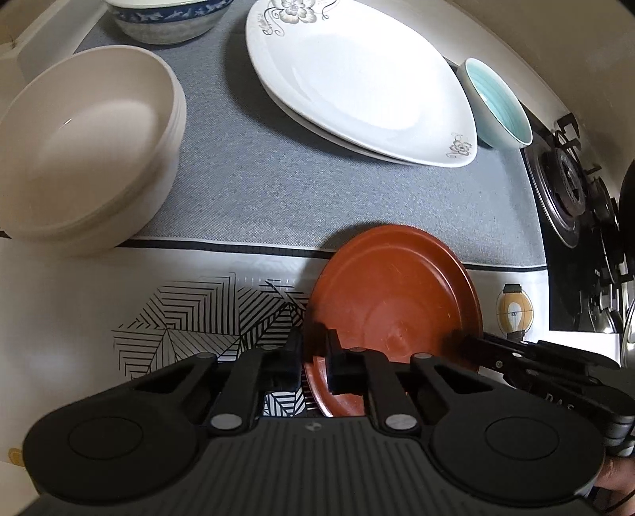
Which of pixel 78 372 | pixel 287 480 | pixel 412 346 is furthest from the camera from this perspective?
pixel 412 346

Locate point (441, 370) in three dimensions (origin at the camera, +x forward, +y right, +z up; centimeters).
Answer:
(8.7, 4.1, -3.3)

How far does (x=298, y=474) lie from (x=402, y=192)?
8.44 inches

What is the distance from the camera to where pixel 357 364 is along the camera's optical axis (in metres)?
0.105

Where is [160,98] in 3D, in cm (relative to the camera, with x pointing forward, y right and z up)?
(14.1, -9.4, 10.3)

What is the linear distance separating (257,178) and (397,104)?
0.502ft

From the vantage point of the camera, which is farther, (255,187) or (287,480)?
(255,187)

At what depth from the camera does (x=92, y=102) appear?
134 mm

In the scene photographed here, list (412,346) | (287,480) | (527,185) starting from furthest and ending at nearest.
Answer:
(527,185), (412,346), (287,480)

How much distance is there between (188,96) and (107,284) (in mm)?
136

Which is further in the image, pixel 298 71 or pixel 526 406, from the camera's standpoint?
pixel 298 71

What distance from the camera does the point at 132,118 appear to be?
0.149 metres

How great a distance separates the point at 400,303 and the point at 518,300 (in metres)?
0.172

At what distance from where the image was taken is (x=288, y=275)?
0.574 ft

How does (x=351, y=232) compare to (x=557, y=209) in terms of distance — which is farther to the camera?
(x=557, y=209)

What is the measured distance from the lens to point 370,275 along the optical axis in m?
0.187

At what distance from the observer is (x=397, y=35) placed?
0.237m

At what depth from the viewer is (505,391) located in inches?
2.55

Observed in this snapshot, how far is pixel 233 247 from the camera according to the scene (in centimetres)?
16.6

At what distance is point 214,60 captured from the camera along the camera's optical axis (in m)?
0.182

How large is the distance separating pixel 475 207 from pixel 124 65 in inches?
12.14

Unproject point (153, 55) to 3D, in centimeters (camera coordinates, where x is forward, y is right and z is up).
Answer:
(11.4, -9.0, 11.7)

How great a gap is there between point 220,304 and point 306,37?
237 mm
